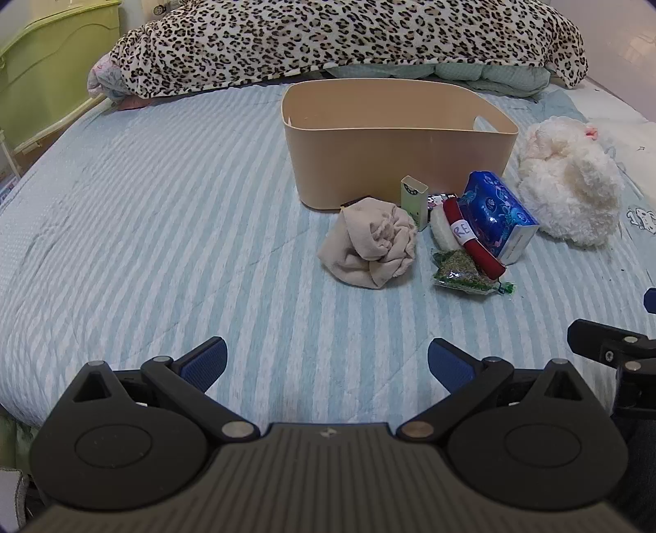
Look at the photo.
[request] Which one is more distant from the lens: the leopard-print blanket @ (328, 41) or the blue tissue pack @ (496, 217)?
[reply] The more distant is the leopard-print blanket.
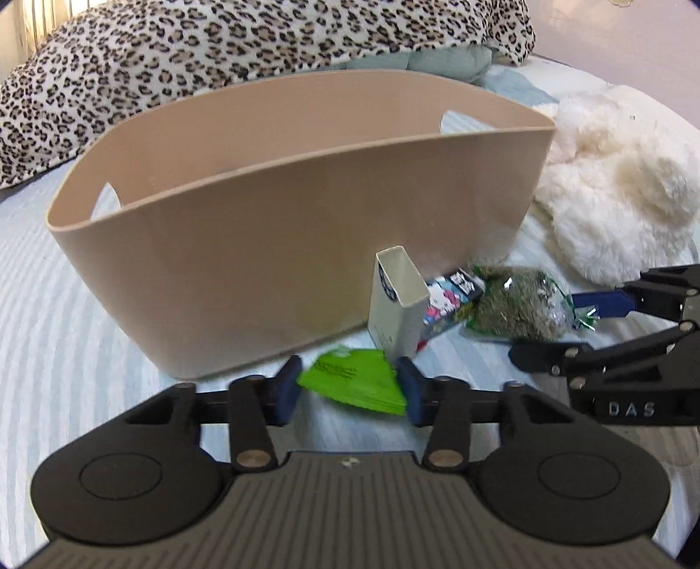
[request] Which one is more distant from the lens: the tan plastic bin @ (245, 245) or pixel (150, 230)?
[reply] The more distant is the tan plastic bin @ (245, 245).
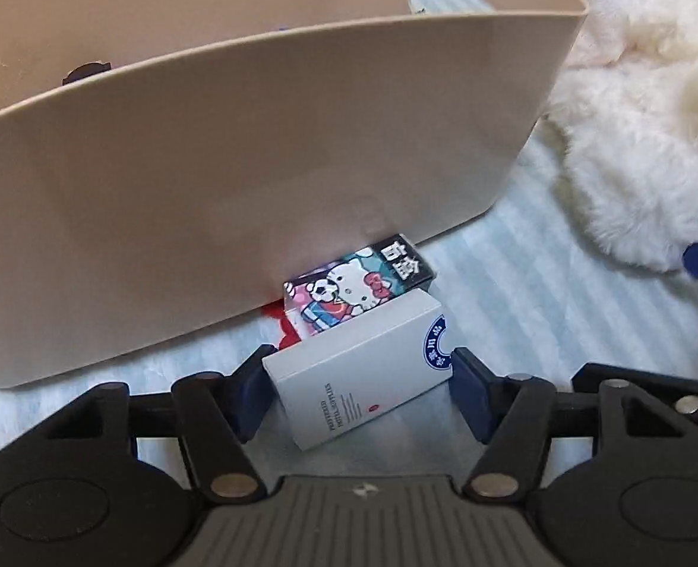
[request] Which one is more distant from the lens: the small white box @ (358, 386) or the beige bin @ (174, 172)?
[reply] The more distant is the small white box.
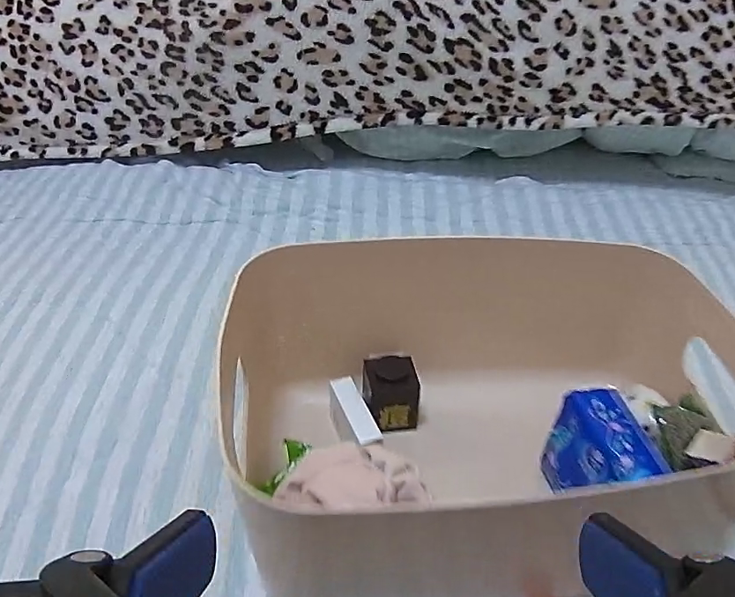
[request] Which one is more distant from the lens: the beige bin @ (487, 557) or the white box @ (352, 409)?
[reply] The more distant is the white box.
